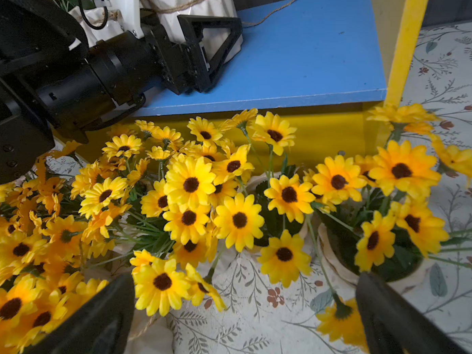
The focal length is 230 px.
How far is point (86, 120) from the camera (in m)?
0.226
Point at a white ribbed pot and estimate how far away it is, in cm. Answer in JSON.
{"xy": [217, 5], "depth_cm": 25.9}
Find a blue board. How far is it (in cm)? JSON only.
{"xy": [308, 60], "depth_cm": 24.1}
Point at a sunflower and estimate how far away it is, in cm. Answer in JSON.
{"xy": [283, 259], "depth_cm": 16.2}
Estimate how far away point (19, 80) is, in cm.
18.3
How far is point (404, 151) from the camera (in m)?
0.146
